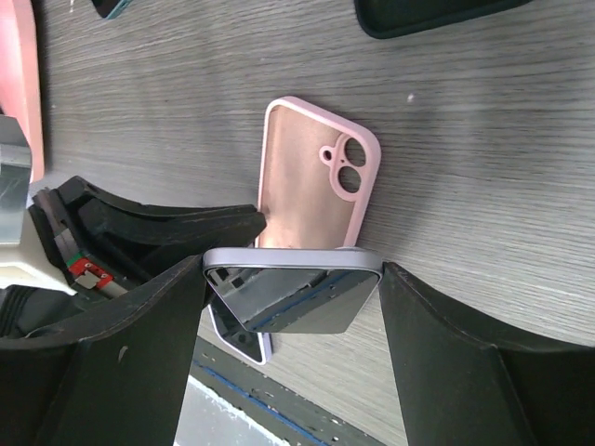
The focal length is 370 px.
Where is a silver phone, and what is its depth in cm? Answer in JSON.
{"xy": [275, 290], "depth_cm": 15.2}
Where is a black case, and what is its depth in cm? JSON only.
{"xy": [385, 19], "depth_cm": 15.8}
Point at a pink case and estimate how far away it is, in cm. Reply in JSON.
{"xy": [312, 214], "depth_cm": 24.1}
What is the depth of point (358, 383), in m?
0.297
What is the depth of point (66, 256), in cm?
15.5
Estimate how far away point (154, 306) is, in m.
0.095
